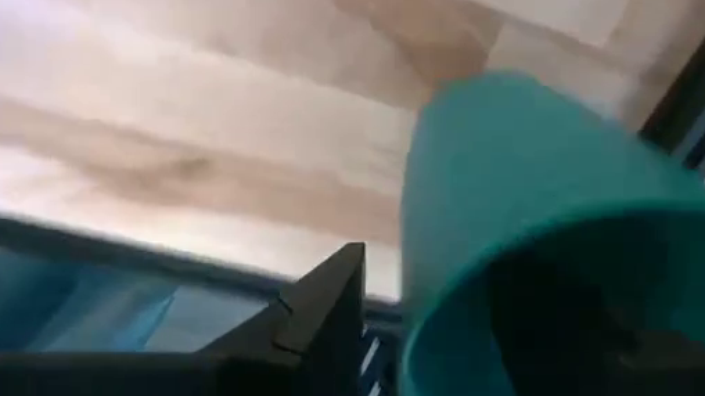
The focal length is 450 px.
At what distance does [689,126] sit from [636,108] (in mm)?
19

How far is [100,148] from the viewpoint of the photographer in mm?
176

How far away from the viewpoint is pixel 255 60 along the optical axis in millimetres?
155

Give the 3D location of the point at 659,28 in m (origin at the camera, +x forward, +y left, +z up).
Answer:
(0.145, -0.106, 0.059)

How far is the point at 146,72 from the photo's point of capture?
15.8cm

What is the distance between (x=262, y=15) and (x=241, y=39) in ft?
0.036

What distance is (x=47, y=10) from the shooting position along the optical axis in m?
0.147

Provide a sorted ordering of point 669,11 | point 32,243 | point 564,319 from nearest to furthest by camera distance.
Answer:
point 564,319 < point 669,11 < point 32,243

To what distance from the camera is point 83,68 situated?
15.8cm

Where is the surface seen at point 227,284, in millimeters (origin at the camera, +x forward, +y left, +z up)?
(212, 57, -40)

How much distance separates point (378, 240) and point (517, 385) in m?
0.117

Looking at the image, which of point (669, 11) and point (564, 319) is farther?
point (669, 11)

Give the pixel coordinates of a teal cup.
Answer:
(561, 249)

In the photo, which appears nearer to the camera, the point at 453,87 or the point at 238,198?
the point at 453,87

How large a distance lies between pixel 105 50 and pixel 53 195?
7.1cm

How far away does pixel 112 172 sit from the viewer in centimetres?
18.2

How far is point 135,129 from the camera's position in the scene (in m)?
0.171

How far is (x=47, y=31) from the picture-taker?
15.1cm
